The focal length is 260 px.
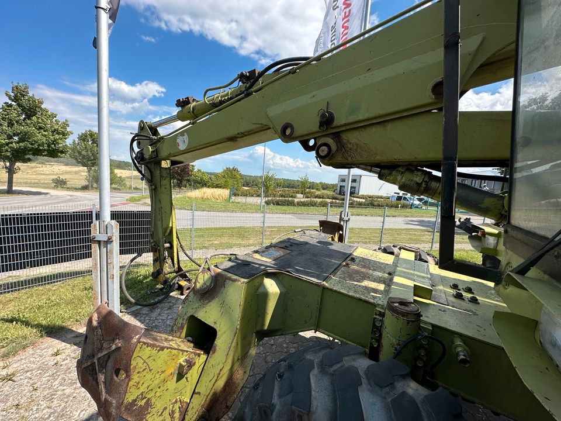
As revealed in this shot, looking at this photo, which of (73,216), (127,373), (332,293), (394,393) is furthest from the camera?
(73,216)

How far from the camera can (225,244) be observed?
10062 mm

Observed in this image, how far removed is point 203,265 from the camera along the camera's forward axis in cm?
228

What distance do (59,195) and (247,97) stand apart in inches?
1420

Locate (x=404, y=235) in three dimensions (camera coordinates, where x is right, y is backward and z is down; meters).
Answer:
(6.95, -14.52, 1.40)

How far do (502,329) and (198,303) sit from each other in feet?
6.00

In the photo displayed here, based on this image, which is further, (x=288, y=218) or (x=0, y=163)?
(x=0, y=163)

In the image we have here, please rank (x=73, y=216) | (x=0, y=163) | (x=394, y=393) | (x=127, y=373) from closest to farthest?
1. (x=394, y=393)
2. (x=127, y=373)
3. (x=73, y=216)
4. (x=0, y=163)

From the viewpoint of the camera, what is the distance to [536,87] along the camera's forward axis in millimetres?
1180

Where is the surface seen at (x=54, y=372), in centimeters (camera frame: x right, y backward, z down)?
(-257, -293, 184)

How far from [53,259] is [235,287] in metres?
5.61

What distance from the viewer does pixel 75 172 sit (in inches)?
2373

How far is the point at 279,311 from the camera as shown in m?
2.06

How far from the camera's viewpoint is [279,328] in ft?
6.84

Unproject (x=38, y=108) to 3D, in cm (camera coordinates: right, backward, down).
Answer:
(-2376, -2538, -1002)

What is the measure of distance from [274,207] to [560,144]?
2352cm

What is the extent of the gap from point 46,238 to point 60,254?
0.44 metres

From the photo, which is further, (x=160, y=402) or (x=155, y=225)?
(x=155, y=225)

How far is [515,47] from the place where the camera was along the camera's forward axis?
4.40ft

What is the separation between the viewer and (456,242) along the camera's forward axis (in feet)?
46.2

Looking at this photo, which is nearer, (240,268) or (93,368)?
(93,368)

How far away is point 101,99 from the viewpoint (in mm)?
2828

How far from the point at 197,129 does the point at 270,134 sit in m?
1.14
